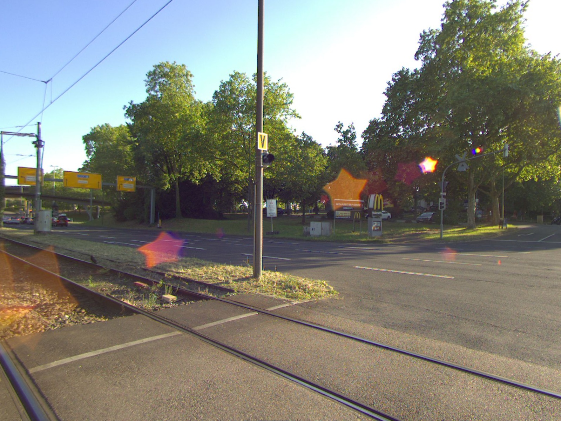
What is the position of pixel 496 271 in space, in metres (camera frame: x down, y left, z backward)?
(1.77, -6.58, -10.70)

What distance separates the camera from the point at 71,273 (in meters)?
9.65

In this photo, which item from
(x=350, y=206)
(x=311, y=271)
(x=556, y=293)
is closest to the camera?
(x=556, y=293)

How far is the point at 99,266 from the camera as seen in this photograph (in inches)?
414

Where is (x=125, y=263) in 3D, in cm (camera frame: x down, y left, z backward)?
(165, 502, -1104)

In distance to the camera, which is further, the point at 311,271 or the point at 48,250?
the point at 48,250

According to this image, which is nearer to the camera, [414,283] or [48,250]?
[414,283]

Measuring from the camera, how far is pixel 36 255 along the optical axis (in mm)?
13468

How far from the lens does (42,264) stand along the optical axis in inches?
442

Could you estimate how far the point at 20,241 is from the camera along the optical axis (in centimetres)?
1892

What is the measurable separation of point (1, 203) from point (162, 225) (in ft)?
56.2

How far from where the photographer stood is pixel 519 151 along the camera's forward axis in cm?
3021

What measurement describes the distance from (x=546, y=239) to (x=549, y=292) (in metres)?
21.5

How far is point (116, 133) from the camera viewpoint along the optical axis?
6712 cm

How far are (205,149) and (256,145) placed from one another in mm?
29940

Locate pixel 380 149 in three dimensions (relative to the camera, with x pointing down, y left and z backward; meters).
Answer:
(-5.53, -9.58, -33.23)

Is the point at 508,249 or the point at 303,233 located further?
the point at 303,233

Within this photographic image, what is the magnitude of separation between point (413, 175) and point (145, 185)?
141ft

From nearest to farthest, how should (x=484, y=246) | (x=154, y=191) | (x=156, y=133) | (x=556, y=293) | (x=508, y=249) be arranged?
(x=556, y=293) < (x=508, y=249) < (x=484, y=246) < (x=156, y=133) < (x=154, y=191)

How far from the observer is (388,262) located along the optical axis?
12568 mm

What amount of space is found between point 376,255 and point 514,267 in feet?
15.8

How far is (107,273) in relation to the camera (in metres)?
9.75

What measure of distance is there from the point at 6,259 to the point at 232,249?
8755 millimetres
